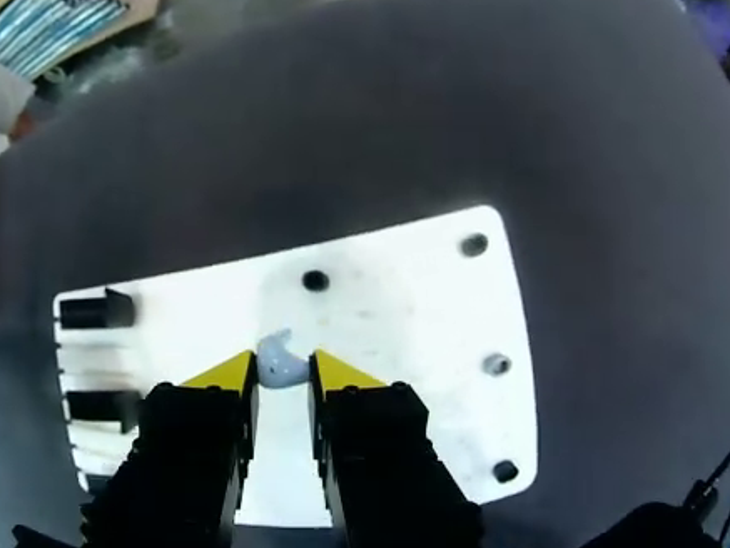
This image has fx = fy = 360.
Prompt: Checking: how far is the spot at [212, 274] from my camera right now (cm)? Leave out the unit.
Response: 18.0

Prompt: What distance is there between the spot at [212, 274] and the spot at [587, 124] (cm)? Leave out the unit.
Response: 25.0

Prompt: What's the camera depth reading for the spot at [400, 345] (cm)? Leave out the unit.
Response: 17.0

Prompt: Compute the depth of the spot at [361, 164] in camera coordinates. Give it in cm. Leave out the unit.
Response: 19.0

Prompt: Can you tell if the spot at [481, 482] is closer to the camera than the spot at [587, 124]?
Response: yes

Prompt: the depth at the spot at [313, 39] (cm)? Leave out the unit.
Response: 20.3

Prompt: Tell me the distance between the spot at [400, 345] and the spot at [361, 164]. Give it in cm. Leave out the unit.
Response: 9.9

